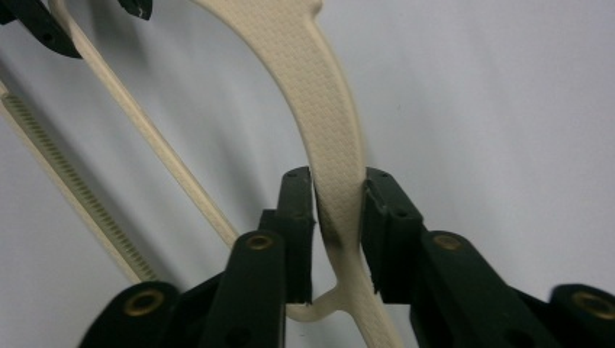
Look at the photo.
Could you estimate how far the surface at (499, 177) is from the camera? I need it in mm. About 162 mm.
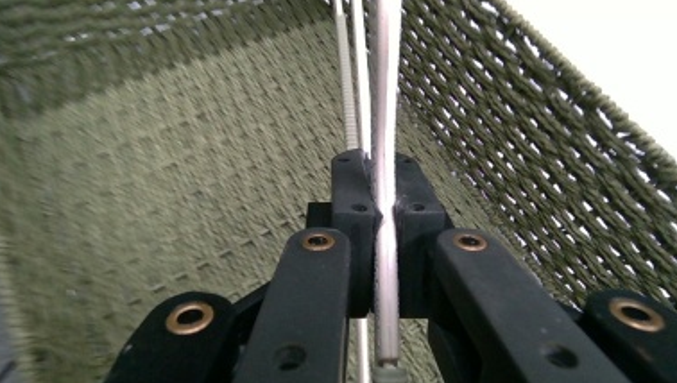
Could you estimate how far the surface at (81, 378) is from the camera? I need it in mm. About 187 mm.
